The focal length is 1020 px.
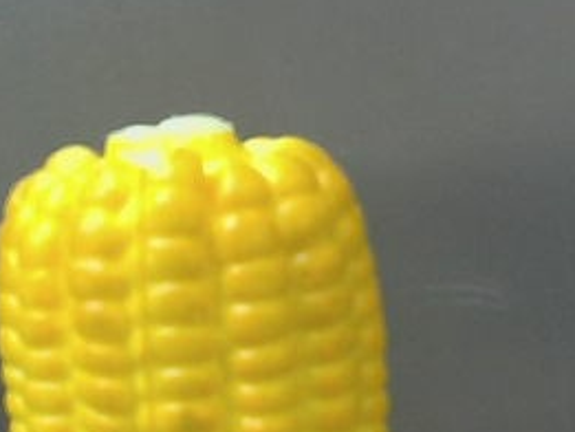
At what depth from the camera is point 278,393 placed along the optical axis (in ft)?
0.397

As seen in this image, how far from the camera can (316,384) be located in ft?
0.403

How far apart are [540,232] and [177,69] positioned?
7.5 centimetres

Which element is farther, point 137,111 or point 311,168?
point 137,111

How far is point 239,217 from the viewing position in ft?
0.385

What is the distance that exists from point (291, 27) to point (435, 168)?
1.48 inches

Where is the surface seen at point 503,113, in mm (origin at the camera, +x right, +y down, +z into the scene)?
(39, -19, 198)

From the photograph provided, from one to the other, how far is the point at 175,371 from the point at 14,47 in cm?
8.8

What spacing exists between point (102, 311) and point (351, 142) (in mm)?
88

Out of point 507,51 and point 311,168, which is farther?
point 507,51

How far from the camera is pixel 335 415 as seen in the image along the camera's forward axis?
0.125 metres

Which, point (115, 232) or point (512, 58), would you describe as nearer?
point (115, 232)

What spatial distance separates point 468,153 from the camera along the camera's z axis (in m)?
0.198

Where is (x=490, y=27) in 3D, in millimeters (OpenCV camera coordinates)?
(37, -35, 196)

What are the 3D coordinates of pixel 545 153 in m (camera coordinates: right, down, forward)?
(0.047, -0.012, 0.200)

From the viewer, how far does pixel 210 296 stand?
0.117 meters

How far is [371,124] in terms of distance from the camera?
0.636 feet

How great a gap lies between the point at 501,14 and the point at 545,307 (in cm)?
5.6

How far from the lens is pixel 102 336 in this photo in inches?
4.60

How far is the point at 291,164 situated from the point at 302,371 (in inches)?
0.97

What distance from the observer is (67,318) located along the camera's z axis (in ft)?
0.385
